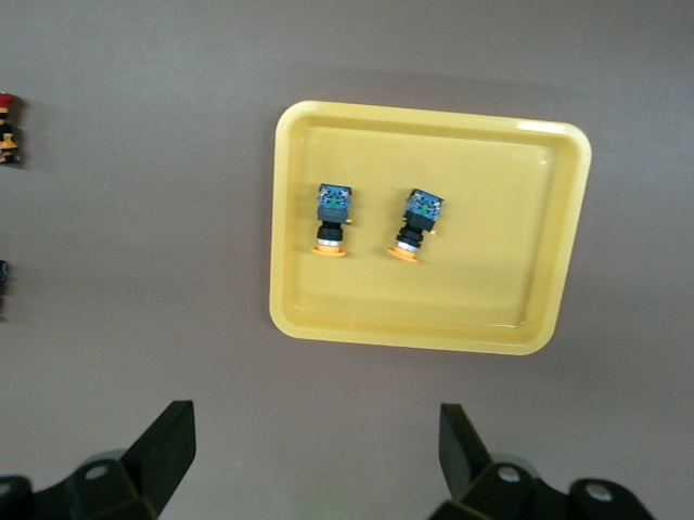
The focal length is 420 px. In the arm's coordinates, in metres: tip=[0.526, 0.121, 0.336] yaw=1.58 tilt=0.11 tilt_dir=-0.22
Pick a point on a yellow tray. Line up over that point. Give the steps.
Yellow tray: at (483, 289)
Going straight down, the gripper lands at: (343, 254)
Error right in the picture: about 0.167 m
Error up in the picture: about -0.051 m
Picture right, in the arm's axes = (cos(yaw), sin(yaw)) = (cos(1.58), sin(1.58)) = (-0.009, 1.000)
Picture up, in the arm's axes = (-sin(yaw), cos(yaw)) = (-1.000, -0.009)
Move = error right * picture right + error up * picture up = 0.167 * (-0.009, 1.000) + (-0.051) * (-1.000, -0.009) = (0.049, 0.167) m
Target = tip + move = (0.526, 0.121) + (0.049, 0.167) = (0.575, 0.288) m
Length of the move = sqrt(0.049^2 + 0.167^2) = 0.174 m
Lined up before moving (within 0.02 m)? 0.174 >= 0.02, so no
